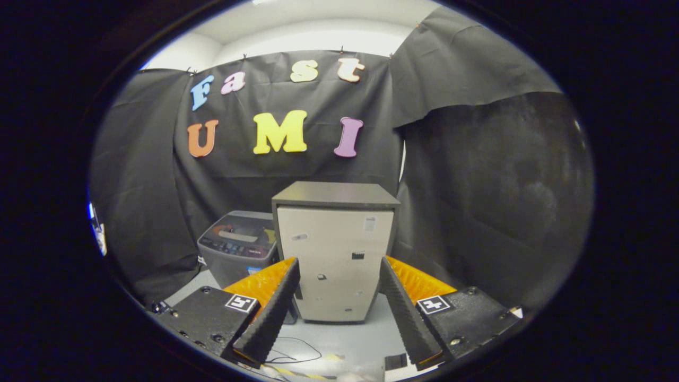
Depth-wise, the point at (299, 170) or the point at (371, 315): which comes first? Answer: the point at (371, 315)
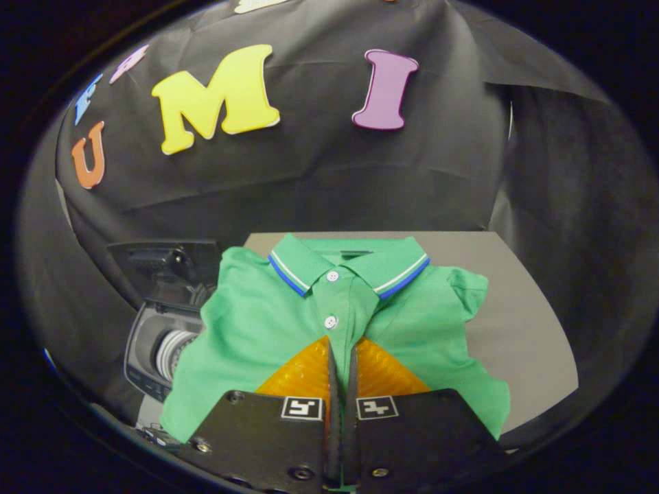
Depth-wise, the point at (257, 325) or the point at (242, 110): which comes first? Answer: the point at (257, 325)
